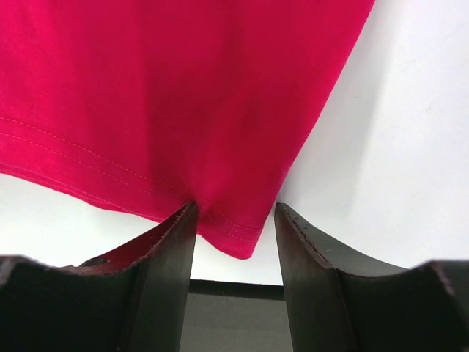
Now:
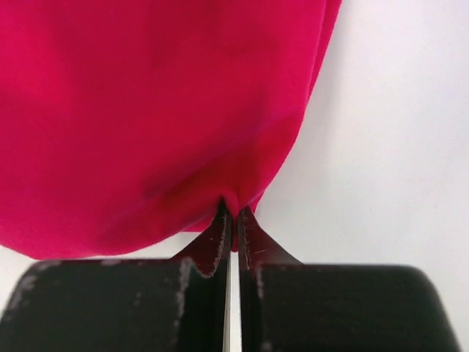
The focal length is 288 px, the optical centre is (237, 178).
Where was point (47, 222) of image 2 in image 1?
out of view
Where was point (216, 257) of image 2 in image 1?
on the gripper
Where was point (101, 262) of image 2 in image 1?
on the gripper
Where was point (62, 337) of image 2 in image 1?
on the gripper
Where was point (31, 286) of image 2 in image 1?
on the gripper
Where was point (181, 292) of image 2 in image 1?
on the gripper
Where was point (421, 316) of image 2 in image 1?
on the gripper
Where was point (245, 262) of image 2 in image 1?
on the gripper
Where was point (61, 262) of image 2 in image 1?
on the gripper
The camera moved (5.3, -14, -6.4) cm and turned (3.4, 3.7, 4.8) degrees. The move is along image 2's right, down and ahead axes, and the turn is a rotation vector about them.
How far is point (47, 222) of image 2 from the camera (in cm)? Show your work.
Same point in image 1: out of view, so can't triangulate
Estimated depth: about 14.9 cm
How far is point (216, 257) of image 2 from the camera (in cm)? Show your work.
Same point in image 1: it moves with the camera, so can't triangulate
Estimated depth: about 8.1 cm
